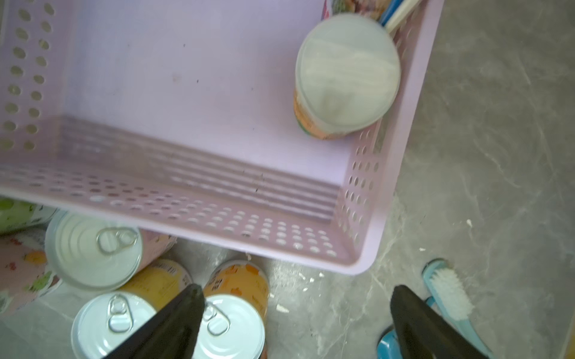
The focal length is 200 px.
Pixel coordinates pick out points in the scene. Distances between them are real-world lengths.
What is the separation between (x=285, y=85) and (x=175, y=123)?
5.04 inches

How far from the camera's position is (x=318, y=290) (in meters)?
0.249

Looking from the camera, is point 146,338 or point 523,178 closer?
point 146,338

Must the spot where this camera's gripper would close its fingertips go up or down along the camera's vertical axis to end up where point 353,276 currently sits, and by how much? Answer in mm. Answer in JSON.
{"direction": "down", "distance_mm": 60}

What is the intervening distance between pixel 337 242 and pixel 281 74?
0.179 meters

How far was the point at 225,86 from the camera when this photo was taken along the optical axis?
22.2 cm

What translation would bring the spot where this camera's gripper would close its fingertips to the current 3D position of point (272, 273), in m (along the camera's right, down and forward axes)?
(-0.026, 0.055, 0.148)

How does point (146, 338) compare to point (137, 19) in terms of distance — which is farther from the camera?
point (137, 19)

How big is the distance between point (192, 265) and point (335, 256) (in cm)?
17.0

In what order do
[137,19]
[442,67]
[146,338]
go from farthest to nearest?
[442,67] → [137,19] → [146,338]

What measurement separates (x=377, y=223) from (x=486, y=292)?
237 mm

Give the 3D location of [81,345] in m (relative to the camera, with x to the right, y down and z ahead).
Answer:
(-0.183, 0.133, 0.174)

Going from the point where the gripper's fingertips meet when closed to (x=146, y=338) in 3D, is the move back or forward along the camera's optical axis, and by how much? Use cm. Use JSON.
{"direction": "back", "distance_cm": 3.0}

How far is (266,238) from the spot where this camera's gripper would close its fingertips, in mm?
82

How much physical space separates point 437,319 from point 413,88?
0.476 ft

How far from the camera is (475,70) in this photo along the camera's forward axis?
239mm

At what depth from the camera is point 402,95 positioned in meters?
0.156

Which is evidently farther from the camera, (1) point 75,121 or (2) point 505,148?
(2) point 505,148

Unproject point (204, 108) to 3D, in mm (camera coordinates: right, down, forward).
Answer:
(-98, -74, 223)

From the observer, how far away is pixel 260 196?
0.235 metres

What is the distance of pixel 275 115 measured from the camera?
0.228 m

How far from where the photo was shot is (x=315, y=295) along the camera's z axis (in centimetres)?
24.9

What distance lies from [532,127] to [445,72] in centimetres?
13.2

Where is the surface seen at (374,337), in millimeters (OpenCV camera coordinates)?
(103, 187, 258)

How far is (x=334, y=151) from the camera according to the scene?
0.235 m

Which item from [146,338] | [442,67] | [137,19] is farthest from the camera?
[442,67]

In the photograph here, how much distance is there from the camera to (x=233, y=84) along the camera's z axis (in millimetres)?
223
